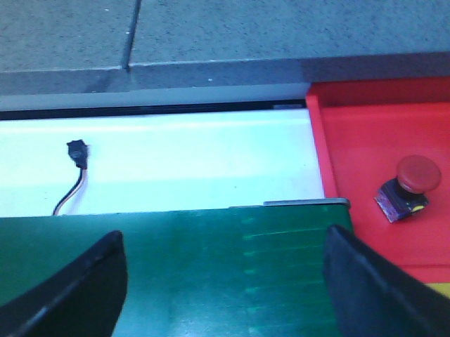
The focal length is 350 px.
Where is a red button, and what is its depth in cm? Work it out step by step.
Pixel: (419, 175)
Endpoints: (419, 156), (419, 193)
Apparent size = 193 - 156 = 37 px
Physical size: about 3.6 cm
Distance = focal length * physical size / apparent size = 350 * 3.6 / 37 = 34.1 cm
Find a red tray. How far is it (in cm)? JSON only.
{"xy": [370, 123], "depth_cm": 44.6}
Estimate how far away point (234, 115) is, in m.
0.470
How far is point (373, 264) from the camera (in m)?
0.087
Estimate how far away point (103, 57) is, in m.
0.402
